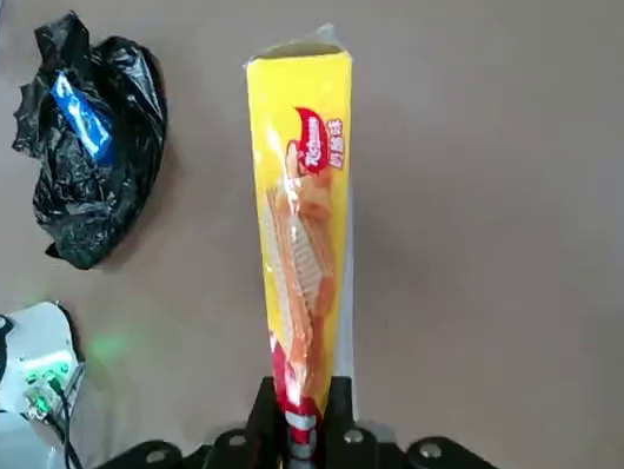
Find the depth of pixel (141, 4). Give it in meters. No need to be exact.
~0.78 m
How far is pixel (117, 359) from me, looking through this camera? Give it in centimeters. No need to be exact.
~81 cm
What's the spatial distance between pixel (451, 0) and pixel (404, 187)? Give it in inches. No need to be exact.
~9 in
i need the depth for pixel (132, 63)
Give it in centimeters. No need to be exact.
~75 cm
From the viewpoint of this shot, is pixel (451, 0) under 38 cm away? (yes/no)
No
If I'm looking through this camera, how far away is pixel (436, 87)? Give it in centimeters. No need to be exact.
~54 cm
